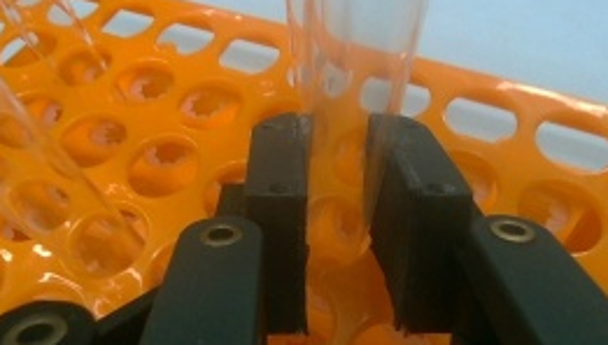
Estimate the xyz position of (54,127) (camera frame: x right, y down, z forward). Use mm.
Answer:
(-67, -12, 136)

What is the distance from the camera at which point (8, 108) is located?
71mm

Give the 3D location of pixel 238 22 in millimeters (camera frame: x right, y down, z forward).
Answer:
(-20, -47, 157)

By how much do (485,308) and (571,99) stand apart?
0.282 feet

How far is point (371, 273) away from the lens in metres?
0.092

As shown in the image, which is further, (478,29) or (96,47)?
(478,29)

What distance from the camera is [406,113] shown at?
13.4 cm

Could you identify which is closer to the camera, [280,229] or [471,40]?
[280,229]

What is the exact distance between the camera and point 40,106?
14.3 centimetres

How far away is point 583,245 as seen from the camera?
113 mm

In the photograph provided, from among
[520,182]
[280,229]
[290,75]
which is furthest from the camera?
[290,75]

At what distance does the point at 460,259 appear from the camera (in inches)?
3.06

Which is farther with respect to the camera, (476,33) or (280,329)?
(476,33)

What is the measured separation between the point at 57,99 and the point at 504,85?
0.404ft

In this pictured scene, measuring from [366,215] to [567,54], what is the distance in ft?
0.547

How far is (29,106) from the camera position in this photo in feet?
0.471

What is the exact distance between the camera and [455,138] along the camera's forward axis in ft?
0.412

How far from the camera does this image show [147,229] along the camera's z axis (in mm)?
115

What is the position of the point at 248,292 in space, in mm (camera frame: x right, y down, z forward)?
(-7, 15, 62)

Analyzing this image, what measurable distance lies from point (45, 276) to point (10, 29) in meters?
0.095

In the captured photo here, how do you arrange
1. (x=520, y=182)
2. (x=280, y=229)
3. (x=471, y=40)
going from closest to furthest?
(x=280, y=229) < (x=520, y=182) < (x=471, y=40)
